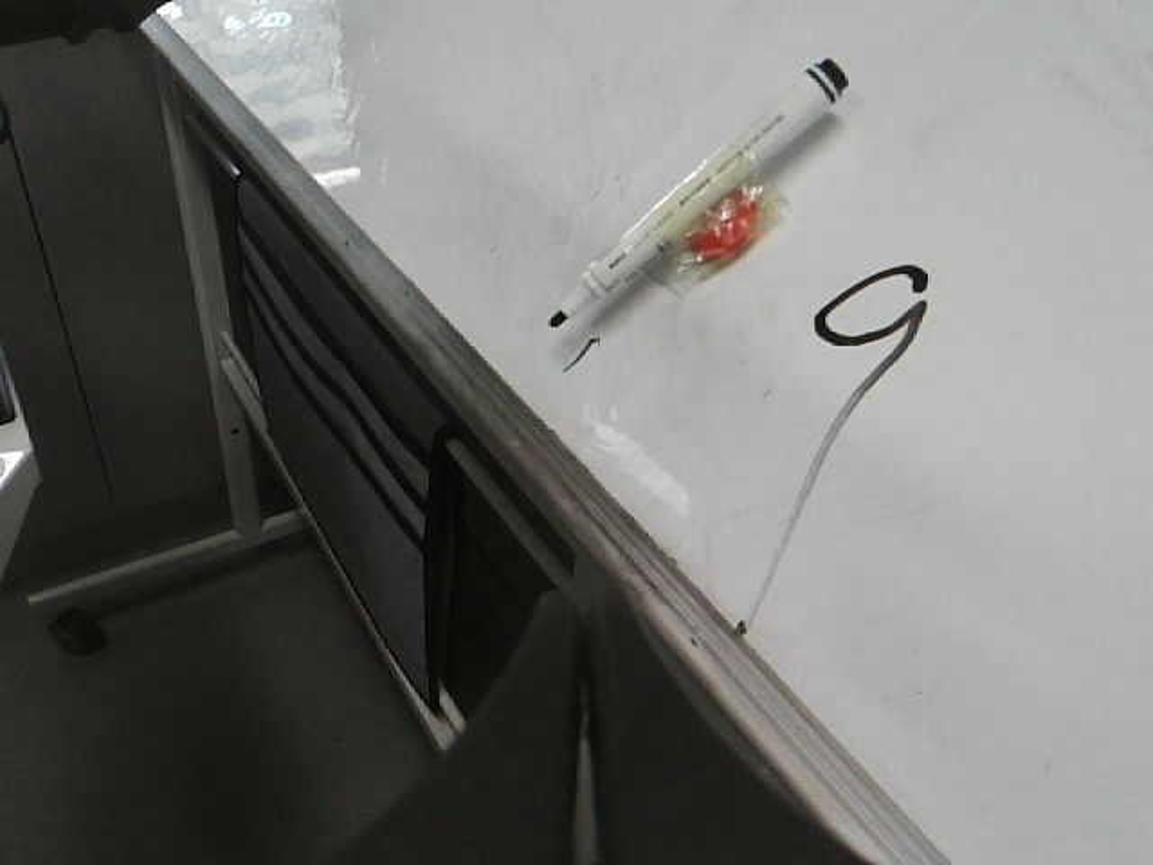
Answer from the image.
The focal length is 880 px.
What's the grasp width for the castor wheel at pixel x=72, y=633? 3 inches
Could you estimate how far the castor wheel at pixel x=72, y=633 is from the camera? 47 inches
